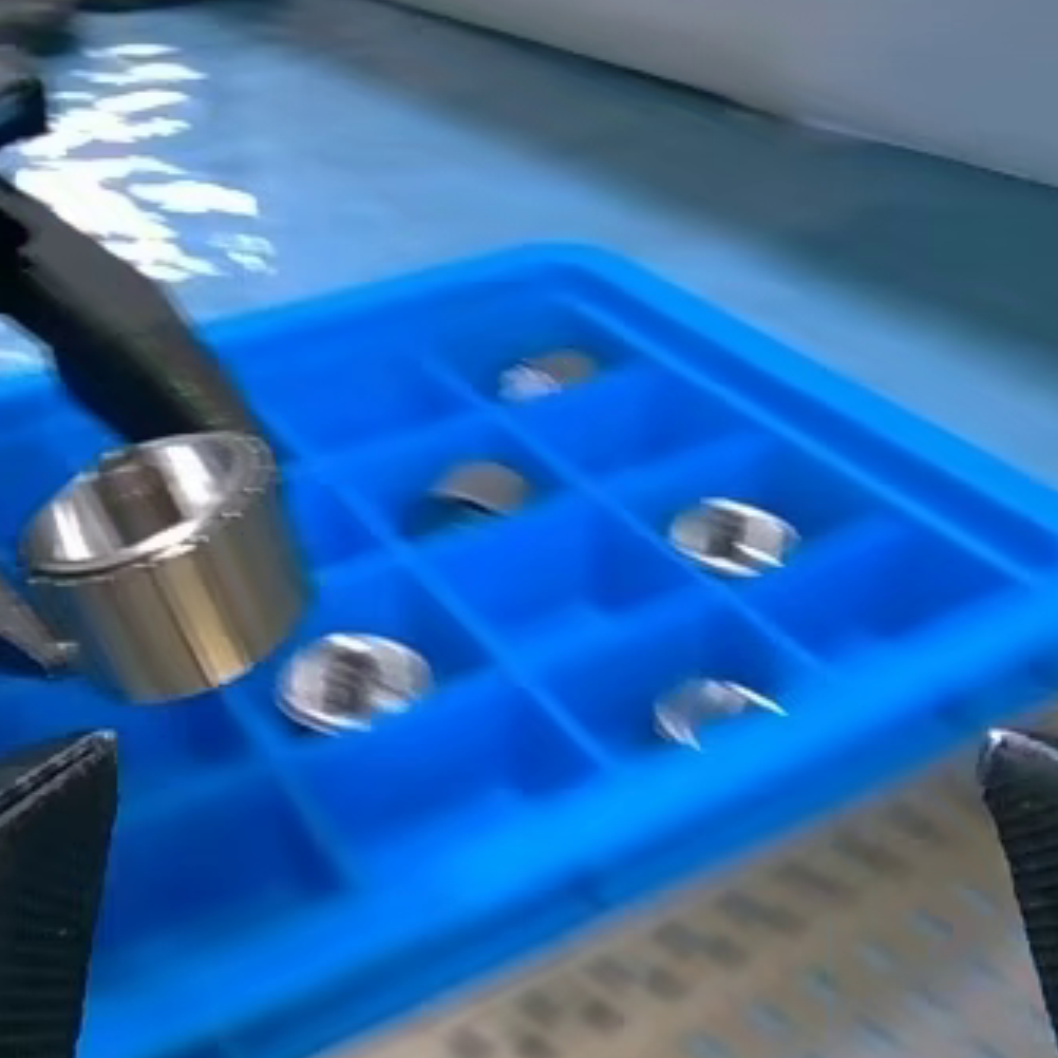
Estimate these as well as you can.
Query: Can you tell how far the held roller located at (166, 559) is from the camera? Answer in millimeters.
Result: I'd estimate 150 millimeters.
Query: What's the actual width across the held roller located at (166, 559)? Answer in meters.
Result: I'd say 0.032 meters.
